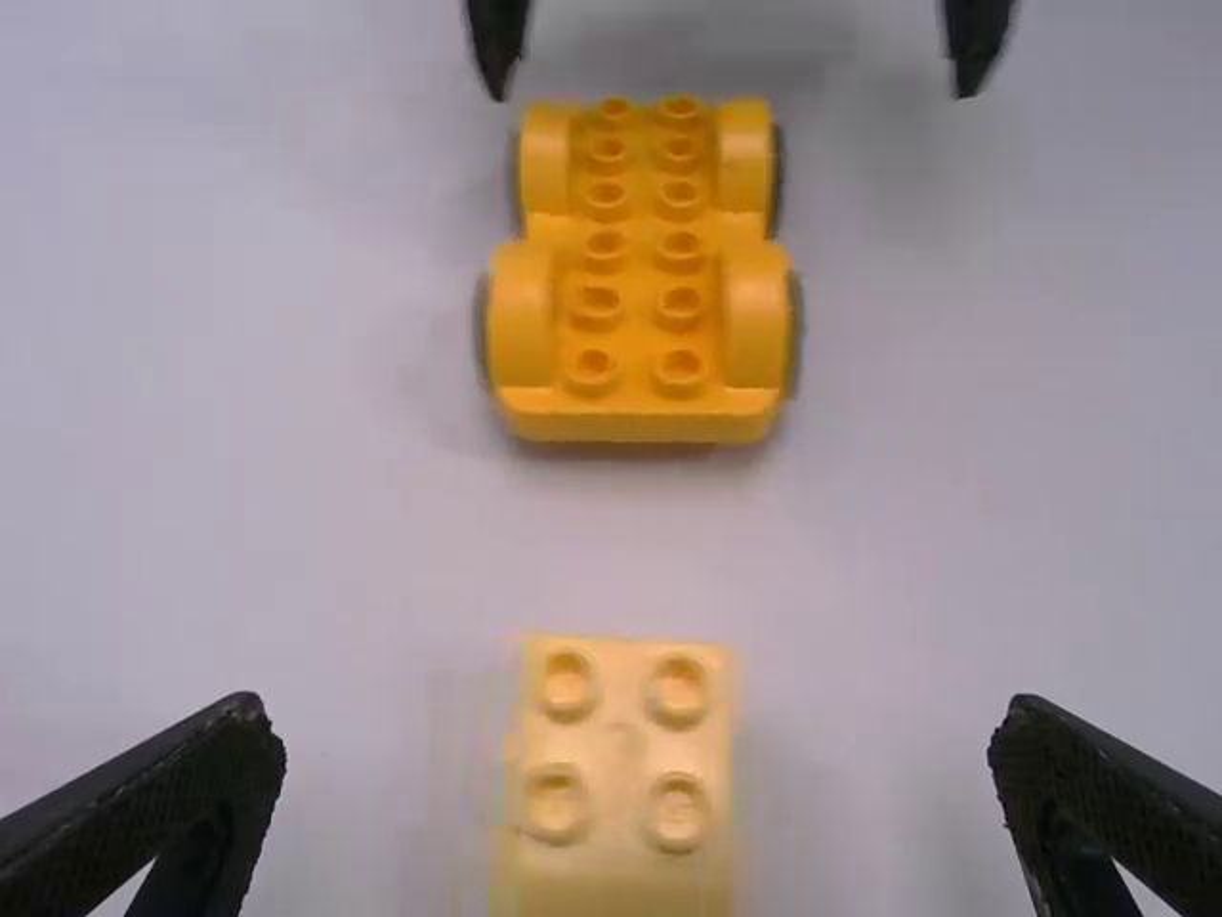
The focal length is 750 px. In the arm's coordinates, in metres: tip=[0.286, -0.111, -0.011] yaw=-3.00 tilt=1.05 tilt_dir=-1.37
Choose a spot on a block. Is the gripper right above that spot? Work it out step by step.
Block: pixel (617, 763)
Spot straight below the gripper: (638, 751)
Offset right in the image ≈ -0.003 m
Offset up in the image ≈ -0.002 m
Image right, in the arm's axes = (cos(yaw), sin(yaw)) = (cos(-3.00), sin(-3.00)) = (-0.990, -0.141)
Image up, in the arm's axes = (-sin(yaw), cos(yaw)) = (0.141, -0.990)
Move = offset right × image right + offset up × image up = -0.003 × (-0.990, -0.141) + (-0.002) × (0.141, -0.990) = (0.003, 0.002) m
New position = tip + move = (0.286, -0.111) + (0.003, 0.002) = (0.289, -0.109) m
Distance to move = √(0.003² + 0.002²) = 0.004 m
Lined up (within 0.02 m)? 0.004 < 0.02, so yes
